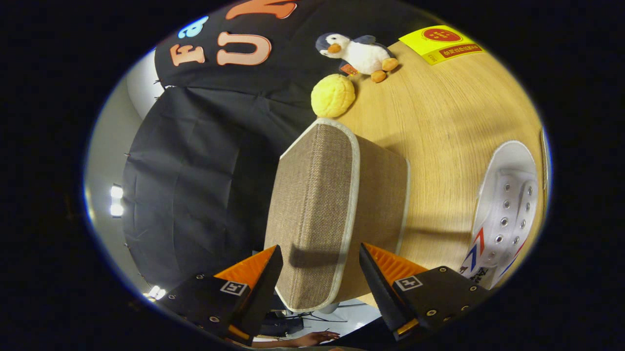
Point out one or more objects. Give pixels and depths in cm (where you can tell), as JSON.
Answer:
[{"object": "table", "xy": [439, 131], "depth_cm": 19.7}, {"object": "yellow ball", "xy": [333, 95], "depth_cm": 41.6}, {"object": "yellow packet", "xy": [441, 43]}, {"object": "plush penguin", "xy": [359, 53]}]

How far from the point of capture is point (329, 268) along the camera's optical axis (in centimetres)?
14.3

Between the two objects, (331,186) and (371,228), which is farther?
(371,228)

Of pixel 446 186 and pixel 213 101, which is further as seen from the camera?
pixel 213 101

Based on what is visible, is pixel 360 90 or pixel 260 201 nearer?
pixel 360 90

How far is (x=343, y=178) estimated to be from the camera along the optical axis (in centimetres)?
16.1

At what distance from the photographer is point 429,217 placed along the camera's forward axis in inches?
7.74

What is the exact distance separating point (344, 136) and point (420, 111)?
20.6 cm

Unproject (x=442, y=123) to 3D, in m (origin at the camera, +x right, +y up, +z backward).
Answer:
(0.209, 0.114, -0.192)

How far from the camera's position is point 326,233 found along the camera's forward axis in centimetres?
14.8

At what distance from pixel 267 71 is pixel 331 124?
894mm

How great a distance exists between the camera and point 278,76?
2.407 ft

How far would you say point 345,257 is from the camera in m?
0.15

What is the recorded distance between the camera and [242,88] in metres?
0.82

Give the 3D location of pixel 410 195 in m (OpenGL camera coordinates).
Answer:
(0.156, -0.026, -0.239)

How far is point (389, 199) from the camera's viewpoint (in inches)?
8.25

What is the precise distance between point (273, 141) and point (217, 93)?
616mm

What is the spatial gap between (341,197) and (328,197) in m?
0.01
